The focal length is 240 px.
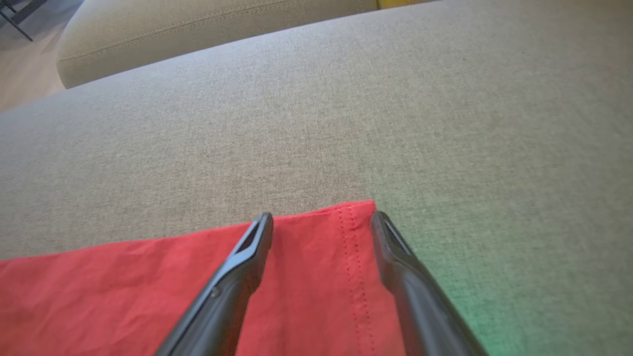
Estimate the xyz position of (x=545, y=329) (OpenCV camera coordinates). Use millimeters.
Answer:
(86, 49, 88)

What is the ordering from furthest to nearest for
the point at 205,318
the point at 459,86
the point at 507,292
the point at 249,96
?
the point at 249,96
the point at 459,86
the point at 507,292
the point at 205,318

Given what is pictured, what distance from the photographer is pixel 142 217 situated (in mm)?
141

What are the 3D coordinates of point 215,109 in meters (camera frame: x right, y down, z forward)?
(-0.074, -0.065, 0.178)

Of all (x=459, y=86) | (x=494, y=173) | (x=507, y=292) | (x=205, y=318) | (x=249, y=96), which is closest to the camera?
(x=205, y=318)

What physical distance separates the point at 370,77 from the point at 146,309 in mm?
182

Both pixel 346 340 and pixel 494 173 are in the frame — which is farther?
pixel 494 173

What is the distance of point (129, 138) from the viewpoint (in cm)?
17.9

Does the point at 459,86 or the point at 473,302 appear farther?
the point at 459,86

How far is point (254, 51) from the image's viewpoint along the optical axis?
20.6cm

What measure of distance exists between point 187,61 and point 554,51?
27.8 centimetres

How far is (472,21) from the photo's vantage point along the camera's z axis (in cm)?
17.5

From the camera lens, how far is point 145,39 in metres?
0.365

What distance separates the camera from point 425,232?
0.110 metres

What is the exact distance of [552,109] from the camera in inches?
4.97

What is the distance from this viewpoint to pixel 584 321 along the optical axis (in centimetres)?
8.6

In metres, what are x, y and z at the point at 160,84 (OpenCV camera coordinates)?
(-0.135, -0.098, 0.207)

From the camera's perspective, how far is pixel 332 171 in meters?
0.133

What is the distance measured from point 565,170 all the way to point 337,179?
10.8 cm

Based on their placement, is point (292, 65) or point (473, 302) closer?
point (473, 302)

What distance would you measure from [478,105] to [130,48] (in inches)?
19.16

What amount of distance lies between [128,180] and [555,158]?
0.243m

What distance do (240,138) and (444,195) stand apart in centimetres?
12.5
